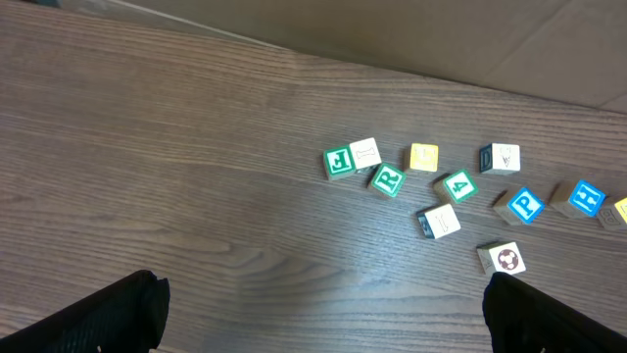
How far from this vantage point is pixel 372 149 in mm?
357

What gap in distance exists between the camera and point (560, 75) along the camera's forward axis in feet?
1.154

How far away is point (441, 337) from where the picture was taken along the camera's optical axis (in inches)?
13.71

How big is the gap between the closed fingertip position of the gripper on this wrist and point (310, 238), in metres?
0.278

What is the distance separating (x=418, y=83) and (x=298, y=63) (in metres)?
0.157

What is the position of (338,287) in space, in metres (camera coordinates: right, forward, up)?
(0.027, 0.359, -0.125)

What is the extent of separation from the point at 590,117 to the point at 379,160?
28.3cm

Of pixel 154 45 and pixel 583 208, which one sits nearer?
pixel 583 208

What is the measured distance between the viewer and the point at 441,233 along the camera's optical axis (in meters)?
0.340

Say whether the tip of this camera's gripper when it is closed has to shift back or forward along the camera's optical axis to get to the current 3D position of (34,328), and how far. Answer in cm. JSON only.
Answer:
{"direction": "back", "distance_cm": 3.1}

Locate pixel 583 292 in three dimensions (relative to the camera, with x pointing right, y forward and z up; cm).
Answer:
(30.3, 35.5, -13.0)

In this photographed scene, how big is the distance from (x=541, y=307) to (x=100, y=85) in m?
0.496

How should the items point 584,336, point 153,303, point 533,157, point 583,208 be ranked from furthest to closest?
1. point 533,157
2. point 583,208
3. point 153,303
4. point 584,336

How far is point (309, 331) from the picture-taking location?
1.152 ft

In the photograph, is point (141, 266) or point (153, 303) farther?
point (141, 266)

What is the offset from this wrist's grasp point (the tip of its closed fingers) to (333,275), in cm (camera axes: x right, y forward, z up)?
(2.3, 26.7, -7.8)

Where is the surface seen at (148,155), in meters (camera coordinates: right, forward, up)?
(-0.205, 0.392, 0.027)

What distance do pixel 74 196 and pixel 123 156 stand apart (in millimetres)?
74

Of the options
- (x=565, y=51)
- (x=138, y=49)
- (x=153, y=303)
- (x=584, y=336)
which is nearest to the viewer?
(x=584, y=336)

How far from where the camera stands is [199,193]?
1.253 ft

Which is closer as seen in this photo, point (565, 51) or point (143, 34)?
point (565, 51)

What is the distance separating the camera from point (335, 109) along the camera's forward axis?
0.401 metres

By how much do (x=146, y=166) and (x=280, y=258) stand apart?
0.656 feet

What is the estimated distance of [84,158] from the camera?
1.285 ft

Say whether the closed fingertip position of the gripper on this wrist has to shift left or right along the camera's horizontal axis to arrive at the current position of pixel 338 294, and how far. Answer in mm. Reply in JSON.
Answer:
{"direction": "right", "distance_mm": 28}

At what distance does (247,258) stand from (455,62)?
335mm

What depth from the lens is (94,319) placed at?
7.2 cm
